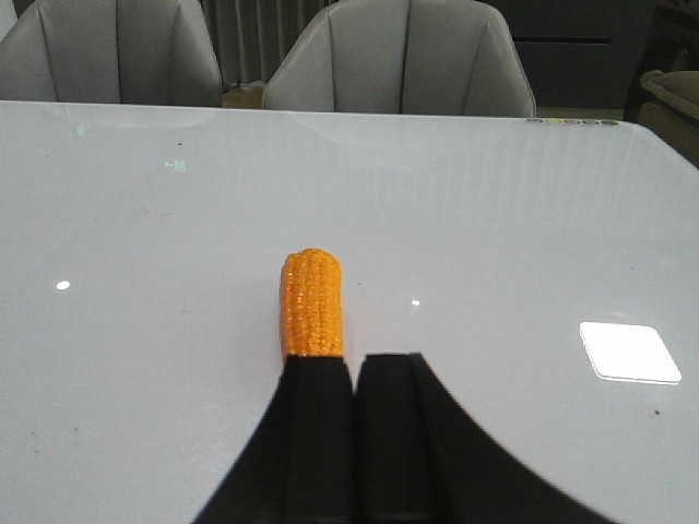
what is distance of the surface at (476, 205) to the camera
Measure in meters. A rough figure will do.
0.58 meters

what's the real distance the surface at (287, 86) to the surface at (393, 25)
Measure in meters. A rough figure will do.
0.23 meters

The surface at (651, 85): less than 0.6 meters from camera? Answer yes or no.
no

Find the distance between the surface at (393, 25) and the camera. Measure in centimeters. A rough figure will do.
101 centimeters

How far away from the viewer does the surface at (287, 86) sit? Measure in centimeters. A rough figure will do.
97 centimeters

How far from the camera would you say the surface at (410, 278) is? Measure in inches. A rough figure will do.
18 inches

